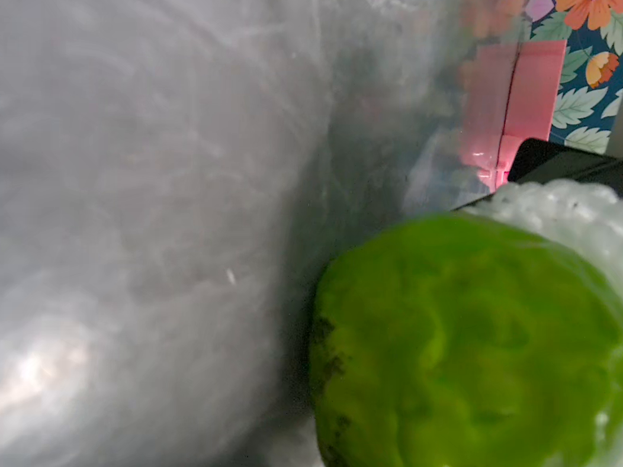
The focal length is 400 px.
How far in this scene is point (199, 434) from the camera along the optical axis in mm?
57

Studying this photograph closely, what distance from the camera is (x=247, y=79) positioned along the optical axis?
54mm

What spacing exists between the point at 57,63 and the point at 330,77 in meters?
0.047

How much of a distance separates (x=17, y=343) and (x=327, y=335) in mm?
53

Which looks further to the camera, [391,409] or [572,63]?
[572,63]

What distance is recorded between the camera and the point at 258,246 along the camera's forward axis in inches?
2.48

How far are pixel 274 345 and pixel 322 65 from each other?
1.86 inches

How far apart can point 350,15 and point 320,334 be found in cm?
5.7

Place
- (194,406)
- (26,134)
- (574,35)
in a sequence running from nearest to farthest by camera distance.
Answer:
(26,134) < (194,406) < (574,35)

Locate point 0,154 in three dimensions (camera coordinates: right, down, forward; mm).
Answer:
(-24, -6, 33)

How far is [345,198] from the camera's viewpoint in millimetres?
92

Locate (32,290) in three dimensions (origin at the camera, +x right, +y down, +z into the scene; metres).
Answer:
(-0.025, 0.005, 0.036)

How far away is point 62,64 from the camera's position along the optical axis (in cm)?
3.6

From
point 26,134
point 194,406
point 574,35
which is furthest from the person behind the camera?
point 574,35

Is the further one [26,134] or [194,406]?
[194,406]

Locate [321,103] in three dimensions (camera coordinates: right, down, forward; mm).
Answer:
(2, -21, 73)

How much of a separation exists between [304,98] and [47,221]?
0.141ft

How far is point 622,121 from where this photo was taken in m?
0.134

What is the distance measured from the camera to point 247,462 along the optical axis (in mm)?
71

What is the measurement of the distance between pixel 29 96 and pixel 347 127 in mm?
59

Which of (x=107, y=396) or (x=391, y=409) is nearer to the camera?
(x=107, y=396)

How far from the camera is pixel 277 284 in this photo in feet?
0.233

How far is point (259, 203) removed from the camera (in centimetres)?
6.1
